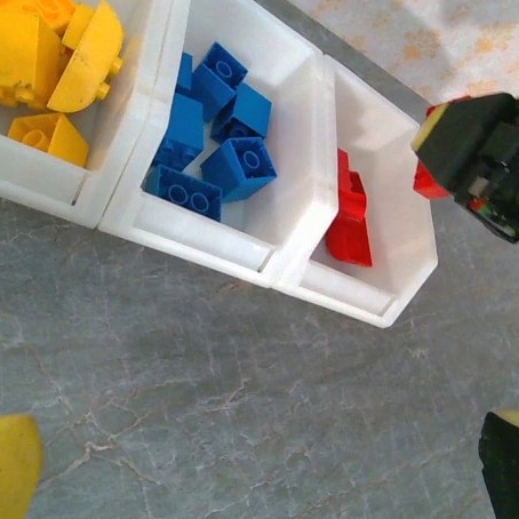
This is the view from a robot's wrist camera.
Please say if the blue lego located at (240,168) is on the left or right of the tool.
Left.
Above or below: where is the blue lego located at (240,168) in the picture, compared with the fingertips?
Above.
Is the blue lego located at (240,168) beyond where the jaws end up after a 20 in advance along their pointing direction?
Nope.
